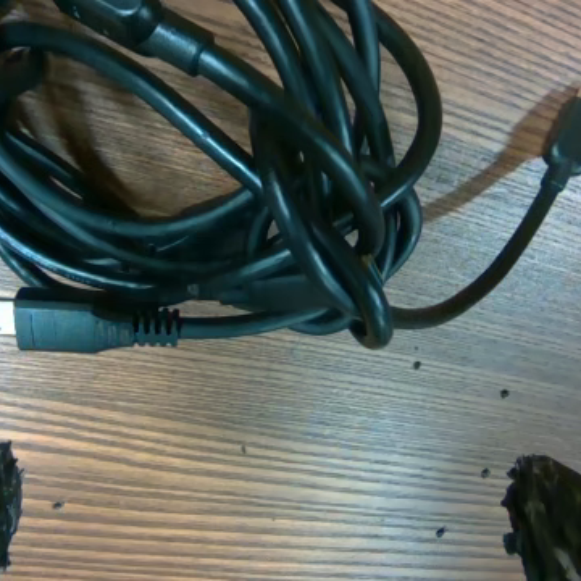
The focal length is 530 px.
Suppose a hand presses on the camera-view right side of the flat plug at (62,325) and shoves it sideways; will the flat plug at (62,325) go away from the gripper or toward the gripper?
away from the gripper

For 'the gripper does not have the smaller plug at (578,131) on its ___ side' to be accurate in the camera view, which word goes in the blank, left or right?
left

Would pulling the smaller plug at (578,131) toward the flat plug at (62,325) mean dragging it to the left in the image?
yes

